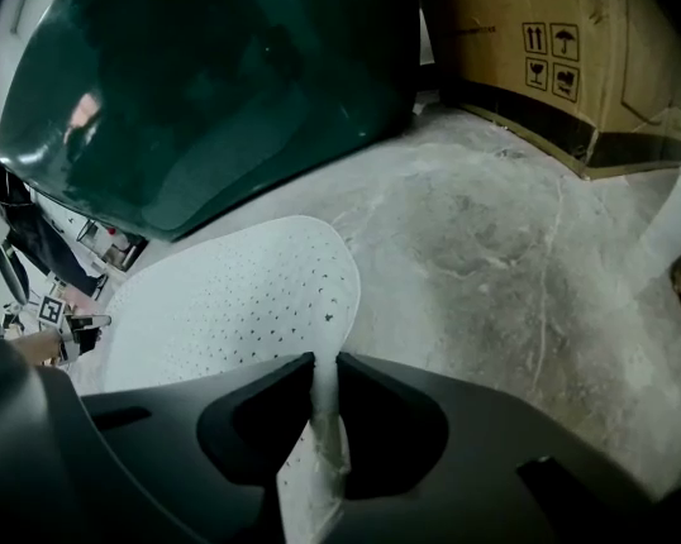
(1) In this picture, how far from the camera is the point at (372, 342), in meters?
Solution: That's 0.138 m.
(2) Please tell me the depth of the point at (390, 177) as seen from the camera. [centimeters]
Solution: It's about 24.7 cm away.
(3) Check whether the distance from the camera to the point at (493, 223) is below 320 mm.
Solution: Yes
